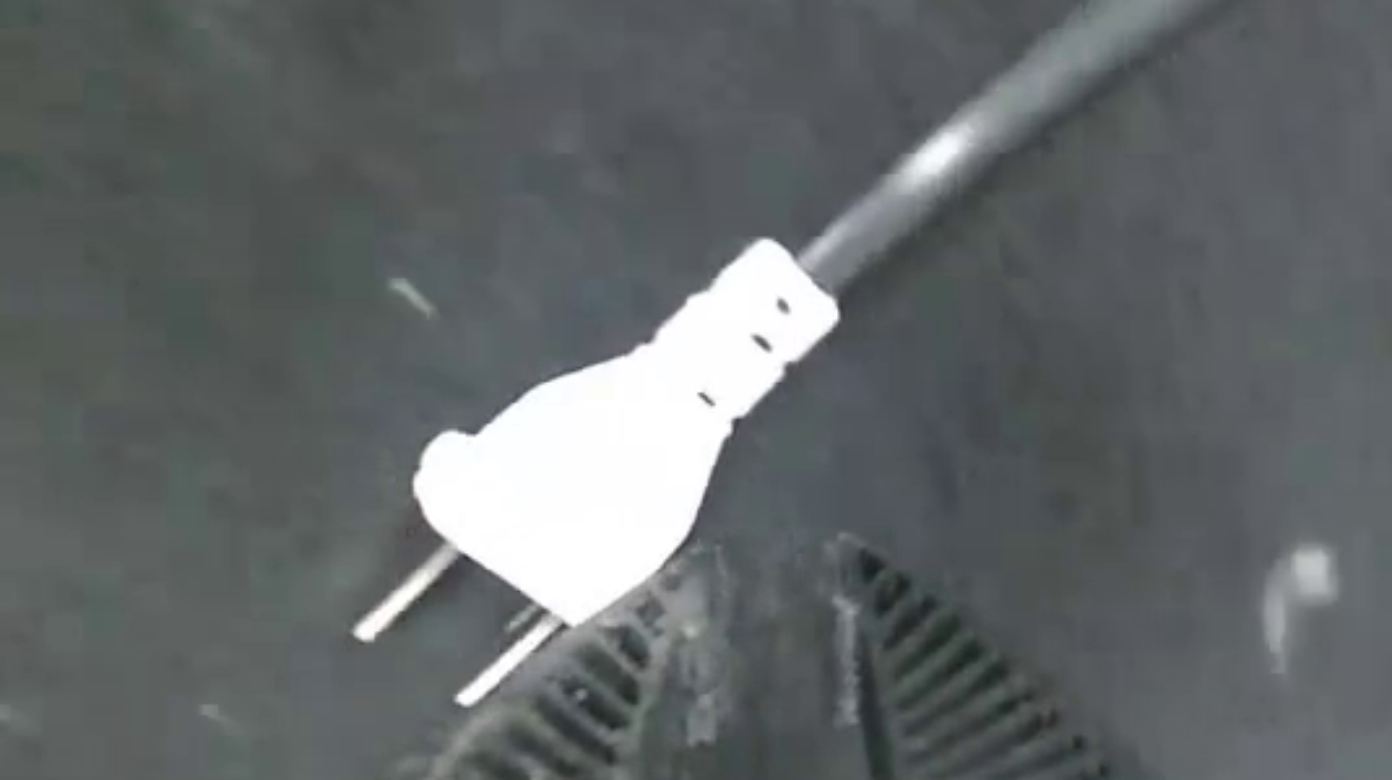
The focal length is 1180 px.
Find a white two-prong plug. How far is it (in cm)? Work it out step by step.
Location: (576, 495)
Opposite edges: (362, 638), (832, 298)
Apparent size = √((832 - 362)² + (638 - 298)²) = 580 px
Actual size ≈ 5.7 cm
Distance = focal length × actual size / apparent size = 1180 × 5.7 / 580 = 11.6 cm
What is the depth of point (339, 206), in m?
0.103
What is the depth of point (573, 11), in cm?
10.5
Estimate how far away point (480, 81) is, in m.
0.104
